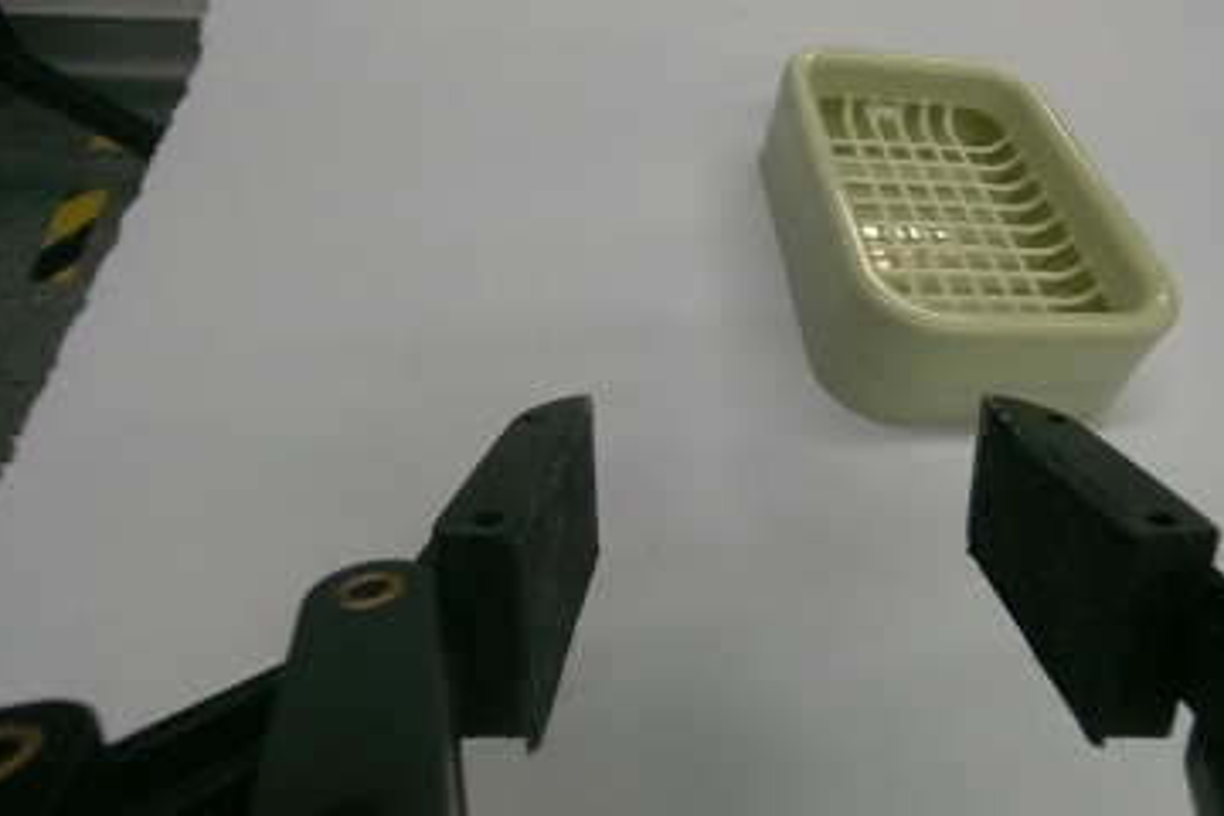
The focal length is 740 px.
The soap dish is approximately 0.095 m in width.
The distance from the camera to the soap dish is 0.208 m.
